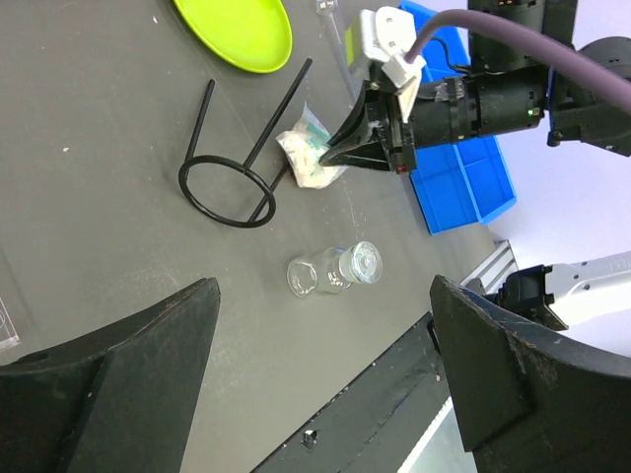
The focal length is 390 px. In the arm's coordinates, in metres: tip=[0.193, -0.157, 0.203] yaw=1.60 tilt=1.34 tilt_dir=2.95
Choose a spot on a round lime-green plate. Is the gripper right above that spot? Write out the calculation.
Round lime-green plate: at (246, 32)
Where the gripper would land: (145, 334)
Error right in the image ≈ 0.048 m
Error up in the image ≈ 0.328 m
Image right, in the arm's axes = (cos(yaw), sin(yaw)) = (cos(1.60), sin(1.60)) = (-0.029, 1.000)
Image up, in the arm's axes = (-sin(yaw), cos(yaw)) = (-1.000, -0.029)
Move = error right × image right + error up × image up = 0.048 × (-0.029, 1.000) + 0.328 × (-1.000, -0.029) = (-0.329, 0.038) m
Target = tip + move = (0.193, -0.157) + (-0.329, 0.038) = (-0.136, -0.119) m
Distance to move = √((-0.329)² + 0.038²) = 0.331 m
Lined up (within 0.02 m)? 0.331 ≥ 0.02, so no
